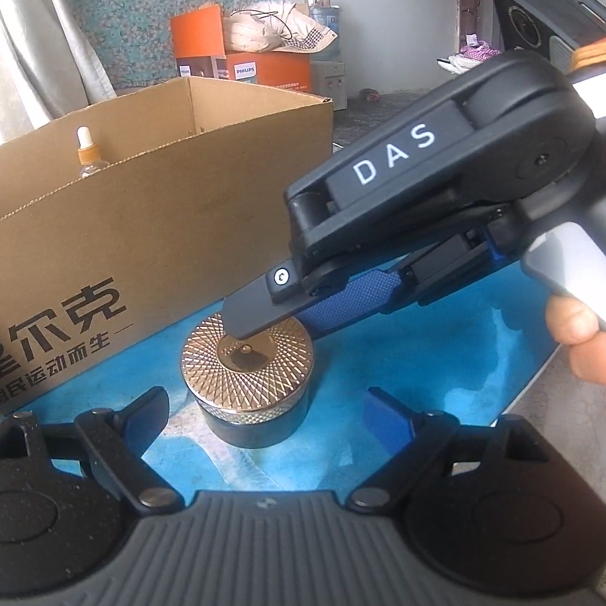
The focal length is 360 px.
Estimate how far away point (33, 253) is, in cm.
14.5
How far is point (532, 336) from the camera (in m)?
0.199
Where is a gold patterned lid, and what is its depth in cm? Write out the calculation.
Location: (252, 380)
Edges: (181, 366), (310, 373)
Size in the image = √((310 − 181)² + (373 − 366)²) = 129 px
Physical size ≈ 5.4 cm
Depth = focal length × physical size ÷ size in the image = 360 × 5.4 ÷ 129 = 15.1 cm
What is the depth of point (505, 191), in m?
0.089
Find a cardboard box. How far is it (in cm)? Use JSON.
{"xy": [33, 272], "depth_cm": 15.1}
